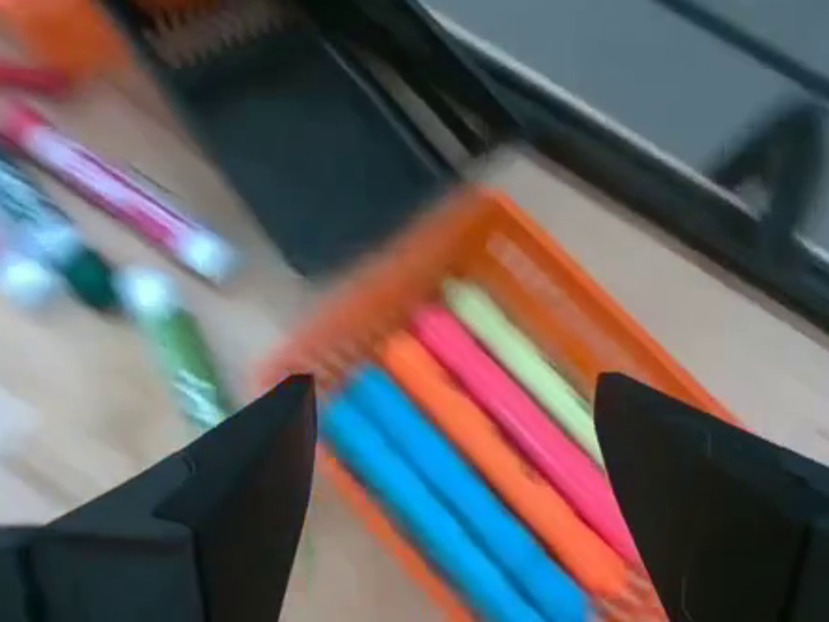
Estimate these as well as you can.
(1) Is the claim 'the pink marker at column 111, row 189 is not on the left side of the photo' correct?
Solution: no
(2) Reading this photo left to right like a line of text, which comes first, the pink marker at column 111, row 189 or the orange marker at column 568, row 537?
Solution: the pink marker
